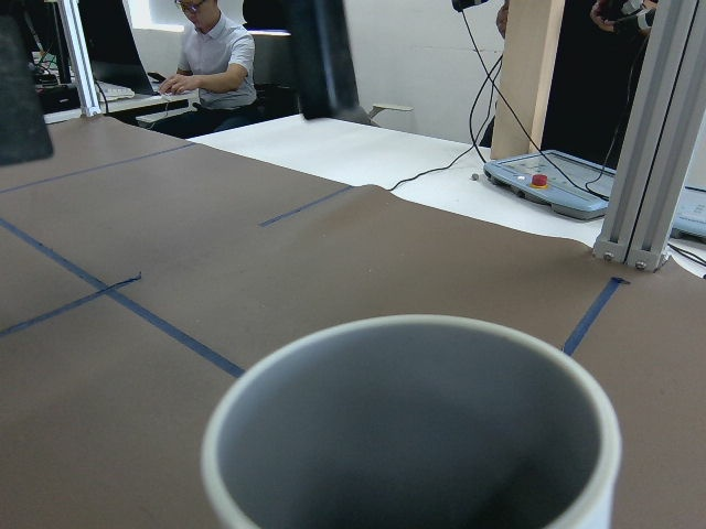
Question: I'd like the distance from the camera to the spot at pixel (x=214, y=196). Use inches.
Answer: around 29.9 in

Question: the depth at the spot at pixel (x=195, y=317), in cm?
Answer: around 47.9 cm

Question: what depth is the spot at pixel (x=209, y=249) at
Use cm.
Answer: around 60.5 cm

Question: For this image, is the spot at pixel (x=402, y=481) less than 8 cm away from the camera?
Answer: nope

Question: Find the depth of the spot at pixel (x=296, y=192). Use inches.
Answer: around 30.5 in

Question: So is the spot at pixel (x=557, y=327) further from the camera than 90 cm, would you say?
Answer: nope

